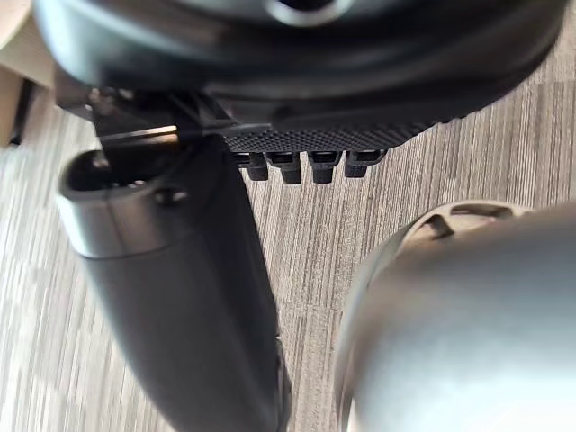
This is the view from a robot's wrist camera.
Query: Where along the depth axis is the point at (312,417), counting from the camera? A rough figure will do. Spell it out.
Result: Fifty-eight centimetres
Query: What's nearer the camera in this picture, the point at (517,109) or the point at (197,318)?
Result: The point at (197,318)
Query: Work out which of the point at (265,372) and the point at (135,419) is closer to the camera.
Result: The point at (265,372)
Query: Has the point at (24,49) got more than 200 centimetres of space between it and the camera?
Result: No
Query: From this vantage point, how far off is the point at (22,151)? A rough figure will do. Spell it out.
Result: One hundred twenty-one centimetres
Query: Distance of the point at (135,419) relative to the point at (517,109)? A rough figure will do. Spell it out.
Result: One hundred seventeen centimetres
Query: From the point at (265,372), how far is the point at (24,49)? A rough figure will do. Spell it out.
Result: One hundred thirty-one centimetres
